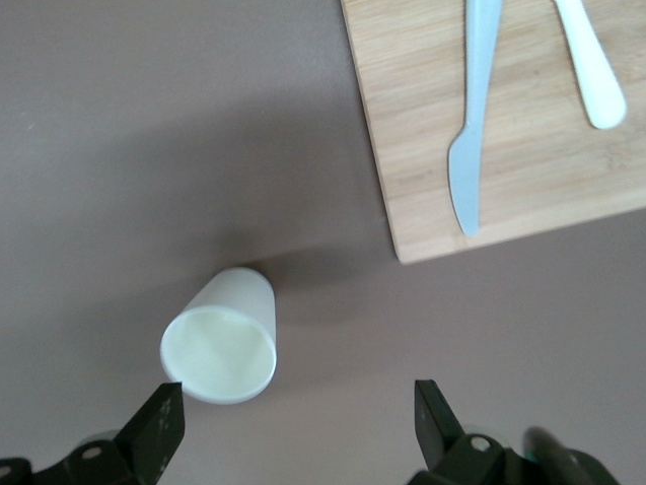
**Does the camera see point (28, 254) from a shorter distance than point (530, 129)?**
No.

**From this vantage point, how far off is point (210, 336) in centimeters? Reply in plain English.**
The camera is separated from point (210, 336) by 31.1 cm.

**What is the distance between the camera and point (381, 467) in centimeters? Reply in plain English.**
The picture puts point (381, 467) at a depth of 40.8 cm.

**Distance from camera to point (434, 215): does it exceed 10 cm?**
Yes.

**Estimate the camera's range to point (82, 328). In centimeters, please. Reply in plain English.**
Point (82, 328) is at a depth of 34.4 cm.

